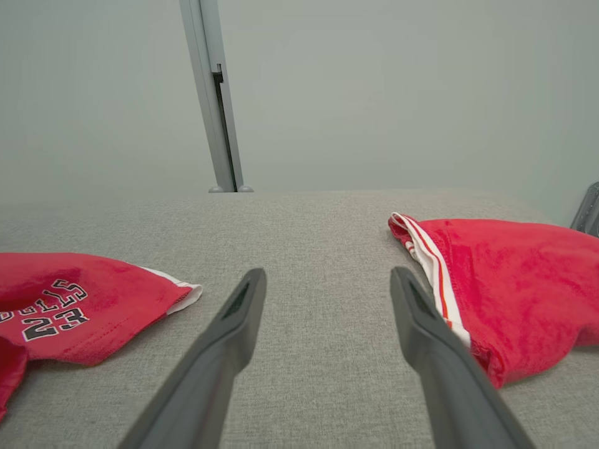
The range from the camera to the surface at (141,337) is 21.1 centimetres.
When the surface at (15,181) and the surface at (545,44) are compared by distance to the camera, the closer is the surface at (545,44).
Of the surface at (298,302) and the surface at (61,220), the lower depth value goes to the surface at (298,302).
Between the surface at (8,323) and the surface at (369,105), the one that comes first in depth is the surface at (8,323).
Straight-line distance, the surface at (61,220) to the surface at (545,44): 94.9 centimetres.
